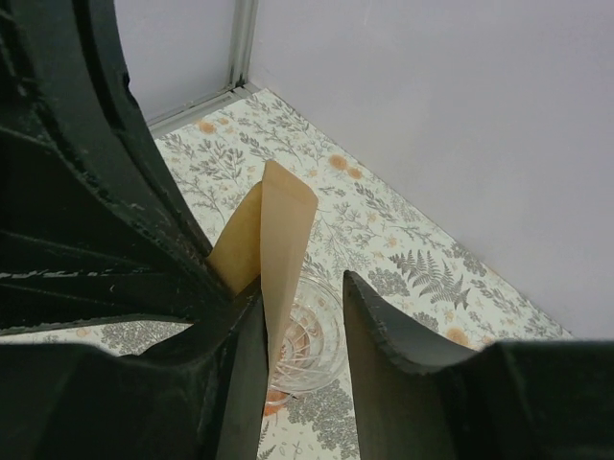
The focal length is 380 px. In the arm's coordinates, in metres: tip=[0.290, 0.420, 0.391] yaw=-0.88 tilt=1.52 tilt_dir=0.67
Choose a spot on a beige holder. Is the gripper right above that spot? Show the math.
Beige holder: at (263, 240)
Going straight down, the gripper lands at: (234, 437)
Gap right in the picture ≈ -0.021 m, after correcting for the viewing angle (in raw pixels, the point is right of the landing spot)
Gap up in the picture ≈ 0.000 m
Picture right, in the arm's axes = (cos(yaw), sin(yaw)) = (cos(-0.88), sin(-0.88)) = (0.637, -0.771)
Picture up, in the arm's axes = (-sin(yaw), cos(yaw)) = (0.771, 0.637)
Move = gap right × picture right + gap up × picture up = -0.021 × (0.637, -0.771) + 0.000 × (0.771, 0.637) = (-0.013, 0.016) m
Goal = tip + move = (0.290, 0.420) + (-0.013, 0.016) = (0.277, 0.436) m
Distance to move = √((-0.013)² + 0.016²) = 0.021 m
Lined up (within 0.02 m)? 0.021 ≥ 0.02, so no
